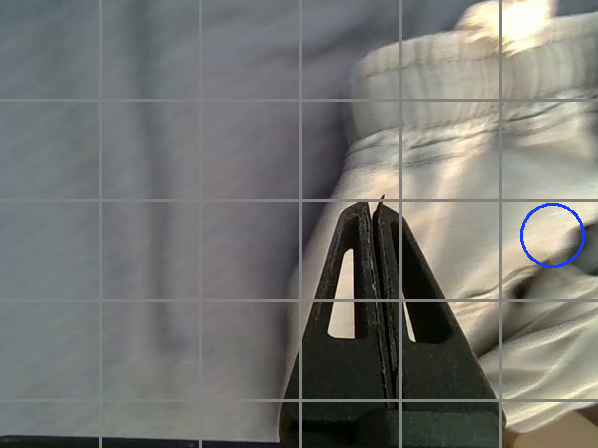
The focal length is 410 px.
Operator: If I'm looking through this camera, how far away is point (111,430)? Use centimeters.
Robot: In camera coordinates, point (111,430) has a depth of 18.0 centimeters.
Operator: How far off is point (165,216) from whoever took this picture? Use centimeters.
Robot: Along the camera's viewing axis, point (165,216) is 16.4 centimeters out.
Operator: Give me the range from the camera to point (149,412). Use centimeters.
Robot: Seen from the camera, point (149,412) lies at a depth of 18.3 centimeters.
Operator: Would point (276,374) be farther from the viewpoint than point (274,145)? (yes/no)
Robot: Yes.
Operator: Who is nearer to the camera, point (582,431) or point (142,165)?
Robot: Of point (582,431) and point (142,165), the lower depth value goes to point (142,165).
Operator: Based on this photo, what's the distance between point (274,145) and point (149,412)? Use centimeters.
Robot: From point (274,145) to point (149,412) it is 13.0 centimeters.
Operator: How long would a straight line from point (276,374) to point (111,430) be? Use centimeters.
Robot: A string stretched from point (276,374) to point (111,430) would measure 7.6 centimeters.
